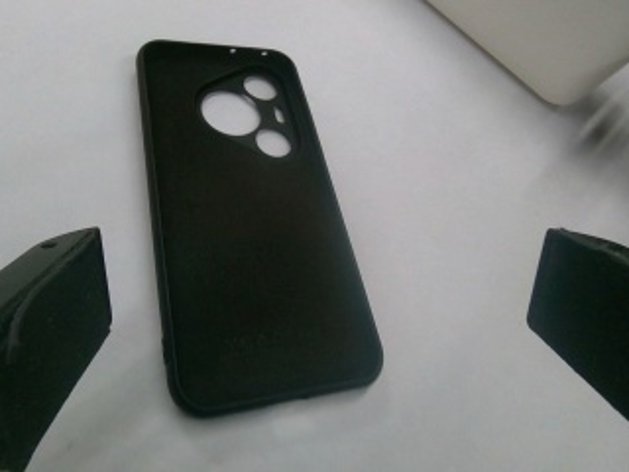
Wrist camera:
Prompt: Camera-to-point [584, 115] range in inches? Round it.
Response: 13 inches

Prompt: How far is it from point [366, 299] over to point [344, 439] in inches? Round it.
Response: 2 inches

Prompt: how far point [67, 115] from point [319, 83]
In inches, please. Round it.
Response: 5 inches

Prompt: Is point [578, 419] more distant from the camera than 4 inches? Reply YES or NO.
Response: YES

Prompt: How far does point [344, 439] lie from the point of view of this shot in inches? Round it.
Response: 6 inches

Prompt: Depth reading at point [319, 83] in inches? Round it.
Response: 9 inches

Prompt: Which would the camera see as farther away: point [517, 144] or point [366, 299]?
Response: Point [517, 144]

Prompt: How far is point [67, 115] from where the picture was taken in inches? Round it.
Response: 7 inches

